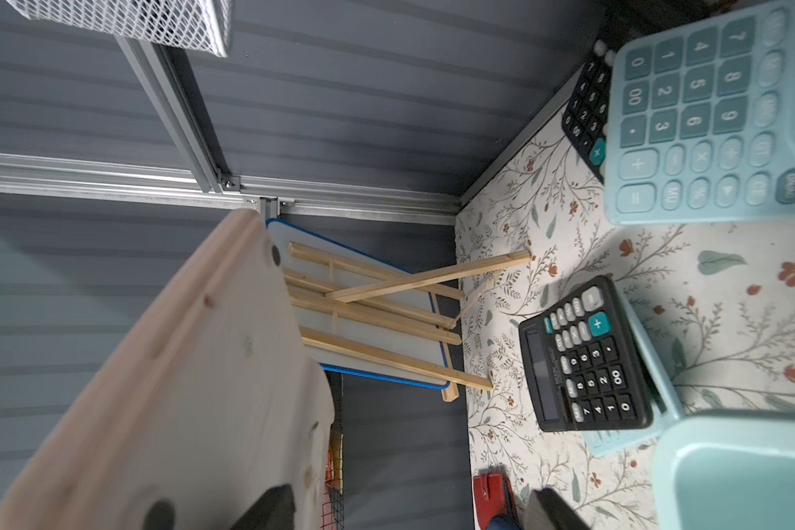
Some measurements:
If the black calculator at x=585, y=378 and the blue calculator at x=769, y=102 were swept leftward together in the camera's view, which of the black calculator at x=585, y=378 or the blue calculator at x=769, y=102 would be at the back, liable to be bumped from behind? the blue calculator
From the camera's view, which side of the blue calculator at x=769, y=102 should you push, left or right, to slide it away from the black calculator at x=585, y=378? left
Would it be incorrect to say the black calculator at x=585, y=378 sits farther from the lens than the blue calculator at x=769, y=102? no
If you ran a tape measure from the lens to each object, which of the blue calculator at x=769, y=102 or the black calculator at x=585, y=378 would give the larger reading? the black calculator
